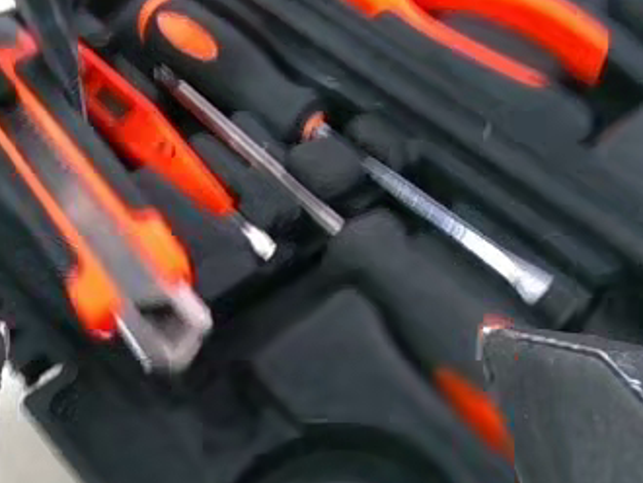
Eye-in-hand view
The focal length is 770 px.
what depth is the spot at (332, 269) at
Looks like 21 cm.

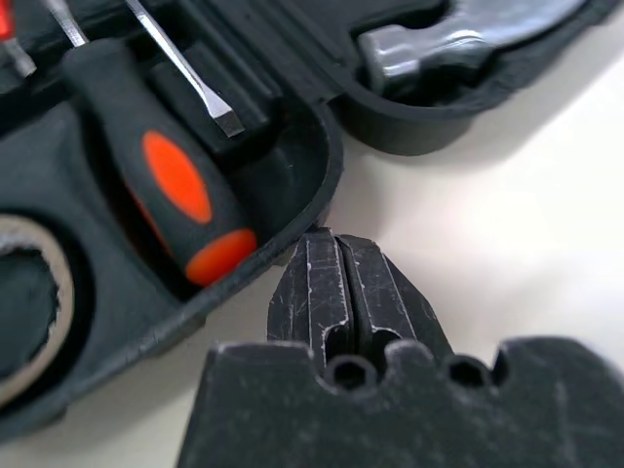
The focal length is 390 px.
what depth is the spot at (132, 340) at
Looks like 10 cm.

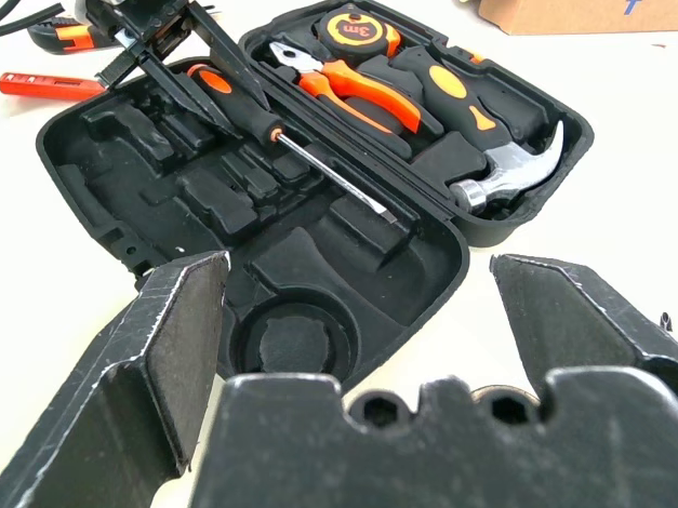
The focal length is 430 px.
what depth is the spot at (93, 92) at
Looks like 30 cm.

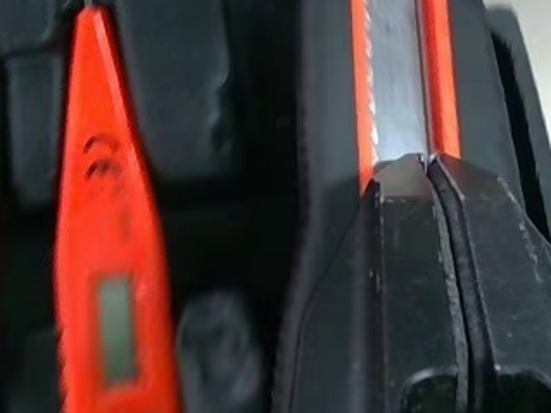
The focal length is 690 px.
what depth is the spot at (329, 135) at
Looks like 10 cm.

